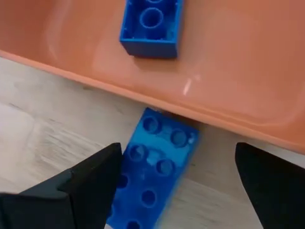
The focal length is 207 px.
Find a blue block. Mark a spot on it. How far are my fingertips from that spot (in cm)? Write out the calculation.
Where the fingertips would meet: at (177, 151), depth: about 10.9 cm
Blue block: at (152, 166), depth: about 9.9 cm
Forward = object depth - fingertip depth = 9.9 - 10.9 = -1.0 cm
Right of the fingertips: about -1.3 cm
Down from the fingertips: about 0.6 cm
Straight-line distance = sqrt(forward^2 + right^2 + down^2) = sqrt((-1.0)^2 + (-1.3)^2 + 0.6^2) = 1.7 cm
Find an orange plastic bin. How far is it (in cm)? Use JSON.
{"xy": [259, 63], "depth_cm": 11.5}
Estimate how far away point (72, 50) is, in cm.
13.5
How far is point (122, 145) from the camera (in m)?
0.122
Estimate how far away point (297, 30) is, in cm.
11.3
